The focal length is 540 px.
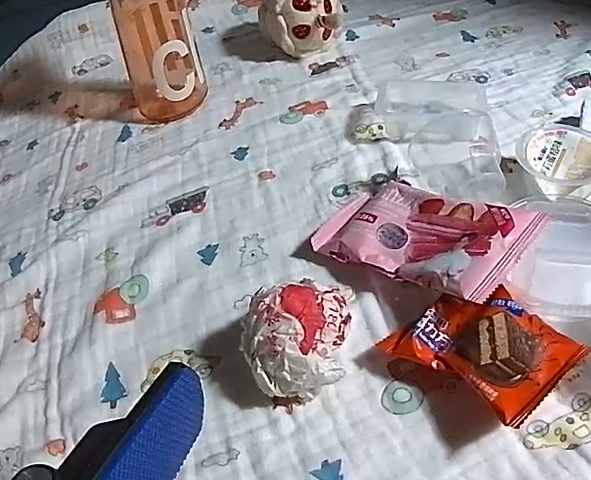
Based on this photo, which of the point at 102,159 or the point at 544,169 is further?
the point at 102,159

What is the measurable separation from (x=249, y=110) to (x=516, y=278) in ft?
1.05

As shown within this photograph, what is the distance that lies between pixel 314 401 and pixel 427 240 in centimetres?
11.6

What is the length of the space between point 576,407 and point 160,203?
332 millimetres

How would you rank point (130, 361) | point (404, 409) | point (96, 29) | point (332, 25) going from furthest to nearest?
point (96, 29) > point (332, 25) > point (130, 361) > point (404, 409)

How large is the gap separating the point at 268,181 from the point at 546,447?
0.917 feet

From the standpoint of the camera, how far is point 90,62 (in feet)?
2.14

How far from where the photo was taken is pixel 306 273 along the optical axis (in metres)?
0.35

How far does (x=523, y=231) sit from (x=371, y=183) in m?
0.14

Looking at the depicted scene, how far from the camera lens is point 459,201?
320mm

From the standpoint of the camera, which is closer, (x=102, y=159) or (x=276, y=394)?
(x=276, y=394)

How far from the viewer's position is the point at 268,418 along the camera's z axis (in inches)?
11.03

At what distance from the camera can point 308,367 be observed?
0.26m

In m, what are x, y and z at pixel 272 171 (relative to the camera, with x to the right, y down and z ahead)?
(-0.019, -0.054, 0.432)

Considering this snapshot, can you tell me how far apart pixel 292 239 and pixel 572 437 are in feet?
0.72

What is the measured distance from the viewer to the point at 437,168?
39.5 centimetres

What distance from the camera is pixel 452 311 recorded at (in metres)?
0.28

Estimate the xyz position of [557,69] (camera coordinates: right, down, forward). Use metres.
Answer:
(0.255, -0.171, 0.475)

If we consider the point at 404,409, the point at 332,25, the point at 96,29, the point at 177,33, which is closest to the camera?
the point at 404,409

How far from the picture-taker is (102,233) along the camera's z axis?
16.20 inches

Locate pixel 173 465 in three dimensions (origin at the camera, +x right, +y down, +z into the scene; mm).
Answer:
(-27, 46, 103)

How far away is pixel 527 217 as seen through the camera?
0.961ft

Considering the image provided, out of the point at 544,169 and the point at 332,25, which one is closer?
the point at 544,169
